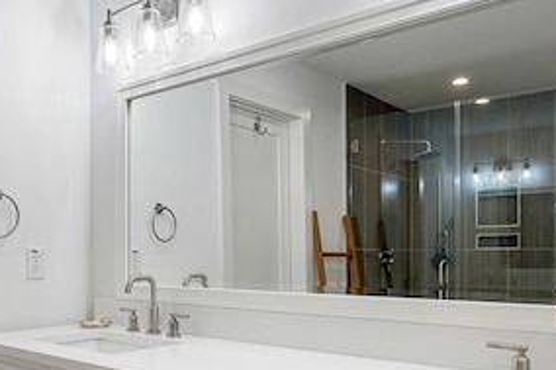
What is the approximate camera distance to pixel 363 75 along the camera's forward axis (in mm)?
1798

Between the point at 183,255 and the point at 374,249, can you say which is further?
the point at 183,255

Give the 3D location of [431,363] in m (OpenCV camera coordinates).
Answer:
(0.38, 0.46, 1.56)

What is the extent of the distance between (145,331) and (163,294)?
6.1 inches

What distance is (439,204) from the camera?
1.63 meters

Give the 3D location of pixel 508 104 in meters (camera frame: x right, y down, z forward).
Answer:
(0.53, -0.18, 1.57)

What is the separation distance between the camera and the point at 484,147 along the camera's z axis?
1587 mm

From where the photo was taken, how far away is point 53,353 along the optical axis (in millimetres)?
1531

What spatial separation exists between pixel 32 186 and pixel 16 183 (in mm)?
69

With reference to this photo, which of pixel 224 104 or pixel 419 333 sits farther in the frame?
pixel 224 104

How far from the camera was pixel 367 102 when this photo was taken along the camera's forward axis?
5.87 ft

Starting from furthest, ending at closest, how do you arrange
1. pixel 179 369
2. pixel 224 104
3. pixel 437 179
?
1. pixel 224 104
2. pixel 437 179
3. pixel 179 369

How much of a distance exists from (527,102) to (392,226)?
42 centimetres

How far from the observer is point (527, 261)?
4.92 feet

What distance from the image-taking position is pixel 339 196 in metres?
1.80

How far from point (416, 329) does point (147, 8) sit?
4.62ft

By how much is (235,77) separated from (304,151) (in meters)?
0.37

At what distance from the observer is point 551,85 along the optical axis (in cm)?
153

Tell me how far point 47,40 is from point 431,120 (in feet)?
4.91

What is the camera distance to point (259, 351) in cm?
174

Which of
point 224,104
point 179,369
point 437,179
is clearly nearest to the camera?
point 179,369

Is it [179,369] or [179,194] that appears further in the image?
[179,194]

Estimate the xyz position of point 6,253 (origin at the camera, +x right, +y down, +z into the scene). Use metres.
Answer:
(-1.01, 0.25, 2.02)
